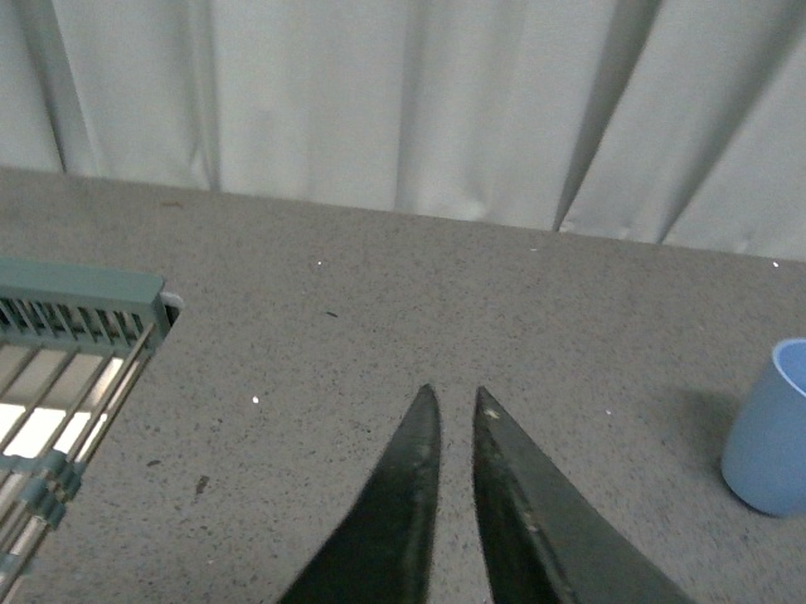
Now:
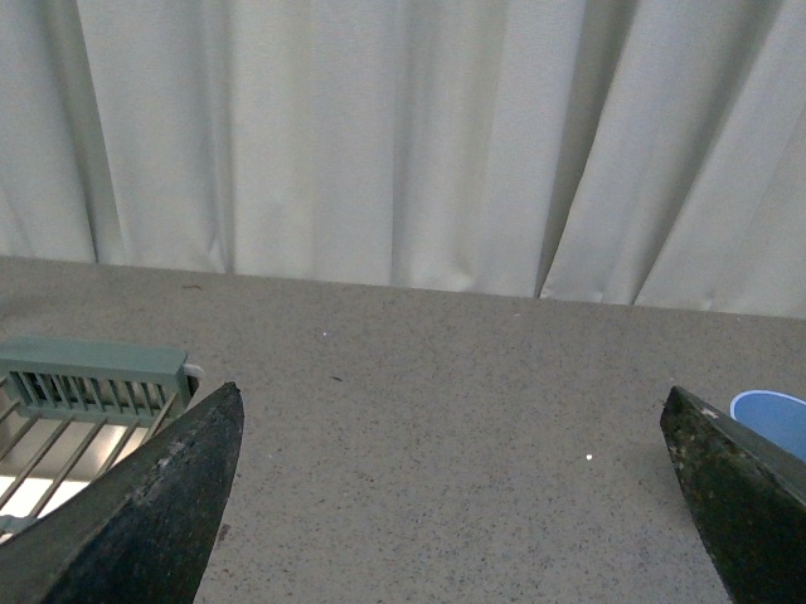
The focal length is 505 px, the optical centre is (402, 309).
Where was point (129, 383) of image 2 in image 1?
[100, 311]
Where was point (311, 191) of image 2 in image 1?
[307, 97]
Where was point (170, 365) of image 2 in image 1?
[146, 293]
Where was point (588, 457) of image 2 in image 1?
[608, 412]
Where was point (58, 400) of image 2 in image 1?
[24, 326]
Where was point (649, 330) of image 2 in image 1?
[677, 272]
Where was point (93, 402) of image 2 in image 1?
[63, 329]
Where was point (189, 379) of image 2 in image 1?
[168, 309]
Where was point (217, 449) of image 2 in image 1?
on the gripper
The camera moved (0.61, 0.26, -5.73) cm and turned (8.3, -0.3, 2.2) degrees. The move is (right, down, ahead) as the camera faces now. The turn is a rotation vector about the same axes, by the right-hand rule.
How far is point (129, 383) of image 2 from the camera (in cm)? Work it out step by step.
Same point in image 1: (100, 311)
Lens distortion: small
With the camera's turn undone = (100, 311) rotated by (-8.3, 0.3, -2.2) degrees = (101, 396)
Disparity in x = 101 − 129 = -28 px
Pixels from centre = 101 − 402 = -301 px
Depth = (focal length × move right − pixels from centre × move ahead) / disparity = (505 × 0.61 − (-301) × (-5.73)) / (-28) = (308.05 − 1724.73) / (-28) = -1416.68 / (-28) = 50.6 cm
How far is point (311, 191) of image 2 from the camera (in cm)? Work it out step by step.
Same point in image 1: (307, 97)
Lens distortion: small
With the camera's turn undone = (307, 97) rotated by (-8.3, 0.3, -2.2) degrees = (308, 182)
Disparity in y = 182 − 191 = -9 px, too small to triangulate
Estimated depth ≈ 59.9 cm
